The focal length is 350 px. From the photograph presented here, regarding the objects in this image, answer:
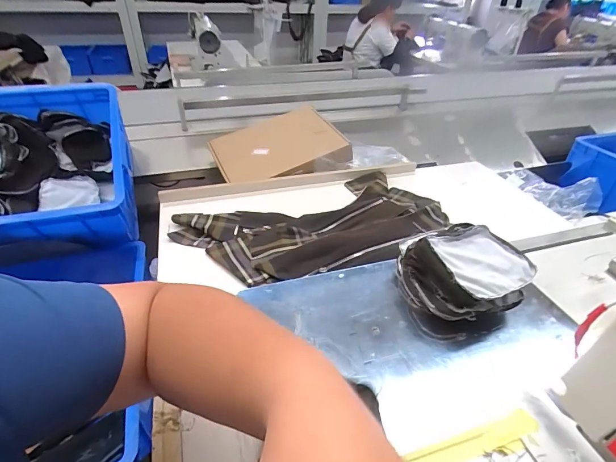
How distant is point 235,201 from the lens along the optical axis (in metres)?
0.76

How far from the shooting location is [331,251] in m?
0.59

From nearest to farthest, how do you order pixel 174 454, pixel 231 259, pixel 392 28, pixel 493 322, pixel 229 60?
pixel 174 454 → pixel 493 322 → pixel 231 259 → pixel 229 60 → pixel 392 28

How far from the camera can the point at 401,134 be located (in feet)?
3.86

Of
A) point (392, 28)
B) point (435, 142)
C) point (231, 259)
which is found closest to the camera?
point (231, 259)

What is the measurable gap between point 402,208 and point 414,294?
25.1 cm

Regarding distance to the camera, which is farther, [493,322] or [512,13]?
[512,13]

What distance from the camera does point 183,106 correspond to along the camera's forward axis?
1044 mm

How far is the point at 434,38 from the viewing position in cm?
243.4

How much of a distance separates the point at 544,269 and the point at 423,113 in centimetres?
83.2

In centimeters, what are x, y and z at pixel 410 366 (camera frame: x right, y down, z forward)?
(12.7, 16.8, 43.6)

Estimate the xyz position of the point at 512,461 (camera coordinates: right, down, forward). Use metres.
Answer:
(0.205, 0.231, 0.351)

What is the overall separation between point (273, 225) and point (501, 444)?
0.47 metres

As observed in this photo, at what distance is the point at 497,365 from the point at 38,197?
0.94 m

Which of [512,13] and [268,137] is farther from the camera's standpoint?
[512,13]

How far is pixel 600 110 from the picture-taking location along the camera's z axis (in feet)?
4.44

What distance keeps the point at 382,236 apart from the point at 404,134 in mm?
660

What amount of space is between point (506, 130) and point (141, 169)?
1.22m

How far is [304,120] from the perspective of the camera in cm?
104.9

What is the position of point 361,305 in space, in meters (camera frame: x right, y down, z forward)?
(0.078, 0.108, 0.507)

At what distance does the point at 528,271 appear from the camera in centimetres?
47.8

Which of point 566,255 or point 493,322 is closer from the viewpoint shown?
point 493,322

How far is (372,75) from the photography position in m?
1.71
